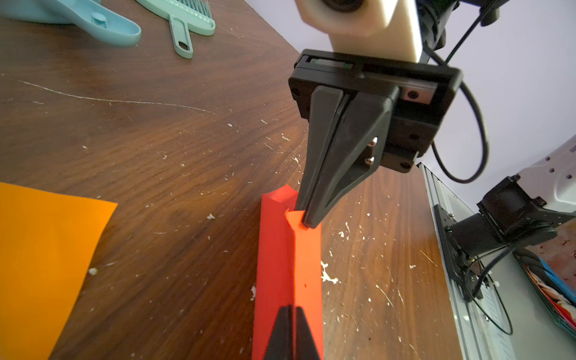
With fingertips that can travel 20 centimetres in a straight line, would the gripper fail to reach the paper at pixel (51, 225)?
Nope.
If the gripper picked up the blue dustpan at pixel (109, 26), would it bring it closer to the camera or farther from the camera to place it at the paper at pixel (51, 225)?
closer
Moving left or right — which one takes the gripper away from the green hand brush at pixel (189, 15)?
right
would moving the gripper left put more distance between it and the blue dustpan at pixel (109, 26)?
Nope.
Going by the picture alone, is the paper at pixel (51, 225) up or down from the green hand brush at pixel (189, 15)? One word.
down
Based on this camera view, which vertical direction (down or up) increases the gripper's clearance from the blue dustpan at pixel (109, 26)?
down
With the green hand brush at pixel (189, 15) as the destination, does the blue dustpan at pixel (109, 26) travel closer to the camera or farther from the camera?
farther
